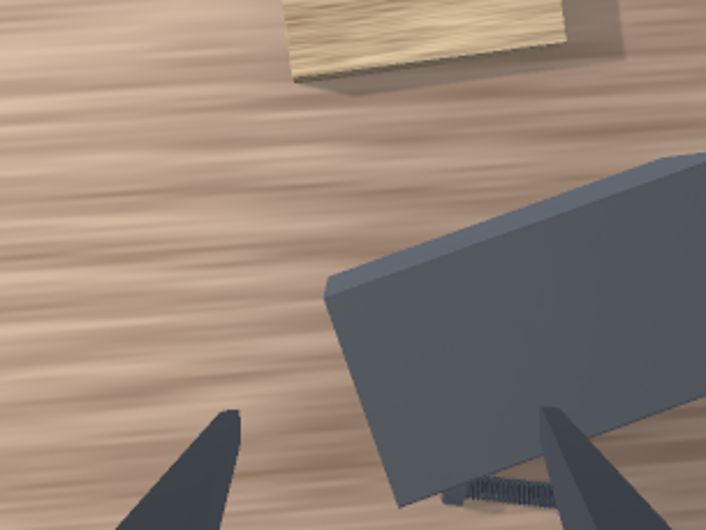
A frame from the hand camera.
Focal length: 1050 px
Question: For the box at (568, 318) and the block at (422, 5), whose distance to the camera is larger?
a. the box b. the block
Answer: b. the block

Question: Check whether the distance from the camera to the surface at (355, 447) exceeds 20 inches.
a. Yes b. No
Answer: b. No

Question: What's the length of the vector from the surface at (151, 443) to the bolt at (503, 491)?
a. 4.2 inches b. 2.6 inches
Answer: a. 4.2 inches

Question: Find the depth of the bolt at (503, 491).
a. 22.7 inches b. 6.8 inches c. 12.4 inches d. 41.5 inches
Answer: c. 12.4 inches

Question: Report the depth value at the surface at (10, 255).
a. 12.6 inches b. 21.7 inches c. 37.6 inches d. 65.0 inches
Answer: a. 12.6 inches

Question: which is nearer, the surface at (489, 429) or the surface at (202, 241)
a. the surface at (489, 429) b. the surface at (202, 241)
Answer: a. the surface at (489, 429)

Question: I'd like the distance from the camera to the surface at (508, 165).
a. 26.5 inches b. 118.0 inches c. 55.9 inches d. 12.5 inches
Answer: d. 12.5 inches

